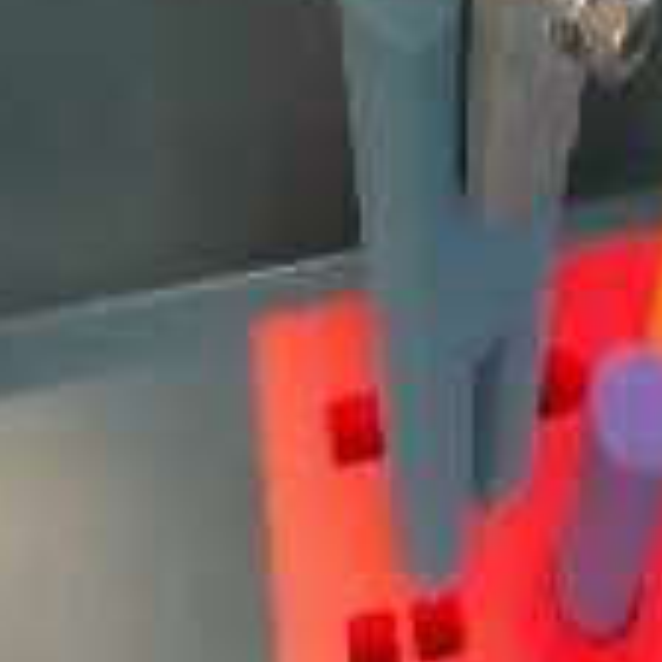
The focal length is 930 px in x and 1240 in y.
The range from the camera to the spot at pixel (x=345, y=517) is 37.0 centimetres.
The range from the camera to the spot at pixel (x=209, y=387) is 45.9 centimetres.
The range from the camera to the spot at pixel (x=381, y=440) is 41.5 centimetres.
